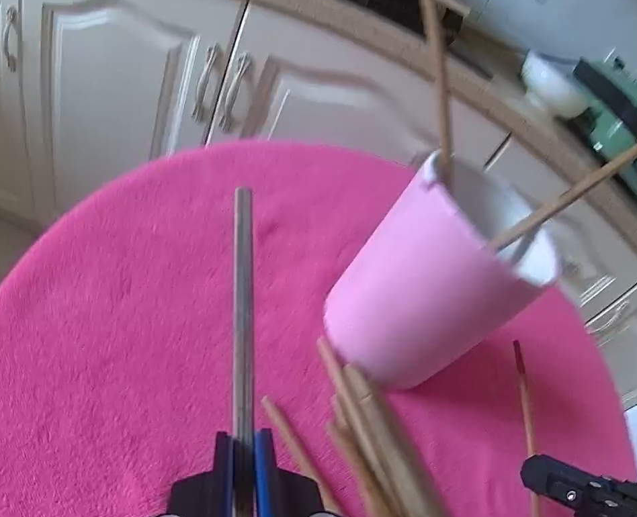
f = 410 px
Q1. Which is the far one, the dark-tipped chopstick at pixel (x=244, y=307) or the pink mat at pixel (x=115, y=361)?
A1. the pink mat

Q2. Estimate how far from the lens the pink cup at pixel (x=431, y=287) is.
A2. 6.8in

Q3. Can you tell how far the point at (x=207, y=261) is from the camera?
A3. 8.9in

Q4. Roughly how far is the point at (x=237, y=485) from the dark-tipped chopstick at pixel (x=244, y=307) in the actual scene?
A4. 2.3in

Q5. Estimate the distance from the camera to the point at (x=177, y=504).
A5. 2.9in

